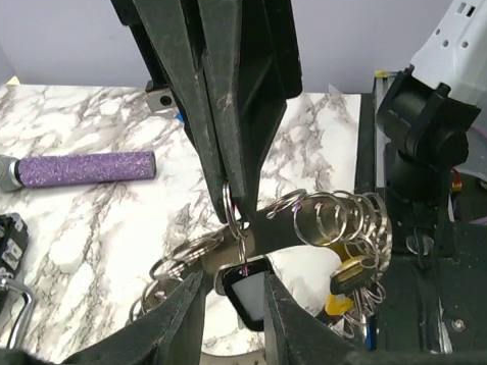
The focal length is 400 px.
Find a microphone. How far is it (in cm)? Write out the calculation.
Position in the image: (6, 173)
Edge pixels: (68, 155), (69, 185)
Span in the image = sqrt((69 - 68)**2 + (185 - 155)**2) = 30 px
Actual span ~ 4.0 cm
Distance = focal length * actual span / span in the image = 400 * 4.0 / 30 = 53.3 cm
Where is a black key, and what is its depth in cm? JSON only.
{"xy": [244, 280], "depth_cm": 16.4}
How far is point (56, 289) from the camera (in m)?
0.45
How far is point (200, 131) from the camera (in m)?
0.14
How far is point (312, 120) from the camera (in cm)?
62.7
